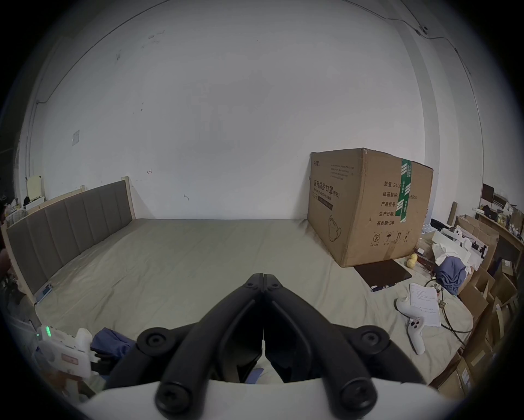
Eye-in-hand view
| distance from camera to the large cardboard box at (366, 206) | 50.7 cm |
